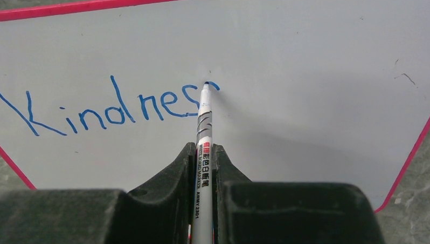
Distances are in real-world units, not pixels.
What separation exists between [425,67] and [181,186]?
0.743ft

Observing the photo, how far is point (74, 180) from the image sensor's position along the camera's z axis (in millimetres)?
244

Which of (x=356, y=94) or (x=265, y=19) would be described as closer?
(x=265, y=19)

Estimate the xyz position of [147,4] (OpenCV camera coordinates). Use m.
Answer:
(-0.045, -0.077, 0.153)

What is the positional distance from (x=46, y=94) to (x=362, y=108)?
272 millimetres

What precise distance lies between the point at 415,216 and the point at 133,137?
0.421 m

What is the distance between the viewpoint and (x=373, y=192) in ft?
0.952

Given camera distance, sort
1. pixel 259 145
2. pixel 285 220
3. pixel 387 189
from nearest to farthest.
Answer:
pixel 285 220 < pixel 259 145 < pixel 387 189

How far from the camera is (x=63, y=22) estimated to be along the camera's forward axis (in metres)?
0.156

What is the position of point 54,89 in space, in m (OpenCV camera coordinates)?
(-0.127, -0.025, 0.184)

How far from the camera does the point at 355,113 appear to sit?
215 millimetres

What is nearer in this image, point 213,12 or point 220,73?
point 213,12

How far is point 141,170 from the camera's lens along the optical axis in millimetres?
241

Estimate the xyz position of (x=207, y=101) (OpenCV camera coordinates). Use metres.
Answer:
(-0.006, -0.015, 0.168)

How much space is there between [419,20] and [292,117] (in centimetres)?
11.4

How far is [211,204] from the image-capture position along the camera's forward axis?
0.102m

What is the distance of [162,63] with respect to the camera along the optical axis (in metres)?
0.177

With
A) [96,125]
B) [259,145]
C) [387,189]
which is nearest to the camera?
[96,125]

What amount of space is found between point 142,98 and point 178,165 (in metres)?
0.103

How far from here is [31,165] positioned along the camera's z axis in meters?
0.229

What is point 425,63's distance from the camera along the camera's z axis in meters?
0.189

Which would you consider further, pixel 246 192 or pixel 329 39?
pixel 329 39

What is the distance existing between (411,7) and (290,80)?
9.5 cm
